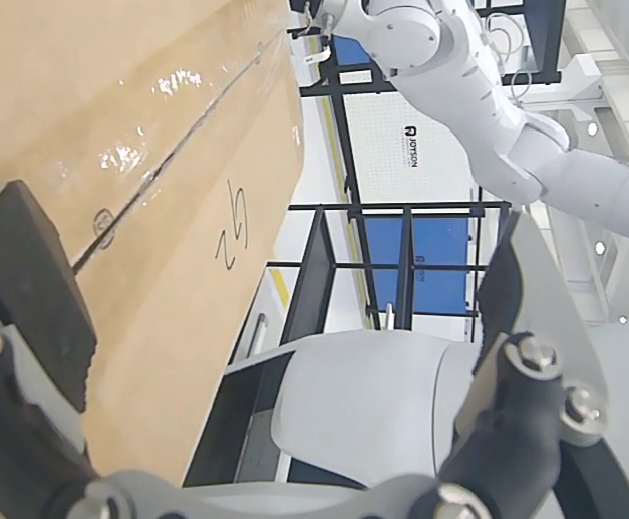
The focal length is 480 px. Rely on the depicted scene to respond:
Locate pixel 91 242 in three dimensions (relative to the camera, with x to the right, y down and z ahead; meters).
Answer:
(-0.066, -0.005, 0.139)

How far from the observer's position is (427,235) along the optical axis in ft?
12.308

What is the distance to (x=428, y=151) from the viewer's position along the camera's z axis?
11.750 feet

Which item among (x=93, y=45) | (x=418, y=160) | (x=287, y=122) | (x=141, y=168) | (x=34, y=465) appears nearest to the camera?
(x=34, y=465)

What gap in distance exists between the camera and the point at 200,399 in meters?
0.218

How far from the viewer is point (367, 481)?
0.526m

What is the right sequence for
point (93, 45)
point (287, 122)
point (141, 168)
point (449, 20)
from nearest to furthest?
1. point (93, 45)
2. point (141, 168)
3. point (287, 122)
4. point (449, 20)

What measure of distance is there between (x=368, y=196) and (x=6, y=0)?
3966 mm

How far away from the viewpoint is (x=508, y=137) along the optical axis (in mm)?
617

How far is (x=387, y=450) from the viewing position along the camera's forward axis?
1.710ft

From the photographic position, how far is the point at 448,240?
3.760 m

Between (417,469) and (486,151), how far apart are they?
0.389 meters

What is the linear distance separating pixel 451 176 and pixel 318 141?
43.11 inches

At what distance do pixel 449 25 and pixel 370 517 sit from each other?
20.40 inches

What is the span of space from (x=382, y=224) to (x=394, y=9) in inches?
133.65

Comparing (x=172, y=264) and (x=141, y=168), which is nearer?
(x=141, y=168)

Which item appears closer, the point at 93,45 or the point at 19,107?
the point at 19,107

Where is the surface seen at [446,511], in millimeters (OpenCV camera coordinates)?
(15, 29, 61)

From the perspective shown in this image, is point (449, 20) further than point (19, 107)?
Yes

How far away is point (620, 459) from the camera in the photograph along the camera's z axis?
0.421 m

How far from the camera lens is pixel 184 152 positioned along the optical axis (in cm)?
19.0

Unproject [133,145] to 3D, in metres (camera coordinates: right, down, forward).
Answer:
(-0.062, -0.039, 0.157)
